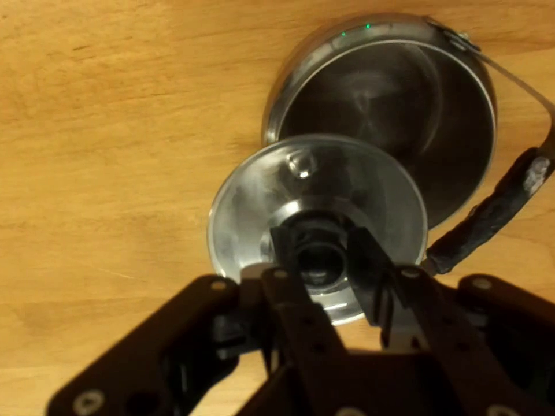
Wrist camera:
How far into the scene is the kettle at (387, 99), counting from the camera in mm? Roughly is fine. Tell me briefly.
The kettle at (387, 99) lies at roughly 244 mm from the camera.
I need to know: is the lid at (248, 201) over 100 mm from the camera? (yes/no)
Yes
i need the depth for pixel (313, 386)
Report lengths in mm. Roughly is fine. Tell me briefly.
In camera coordinates, pixel (313, 386) has a depth of 75 mm.
Camera-to-pixel (14, 358) range in mm? Roughly is fine. Tell me briefly.
From the viewpoint of this photo, pixel (14, 358) is 381 mm away.
How far does pixel (232, 353) lie from the point of view of this shot in mm? Roughly is fine. Tell me briefly.
In this image, the depth of pixel (232, 353) is roughly 118 mm.
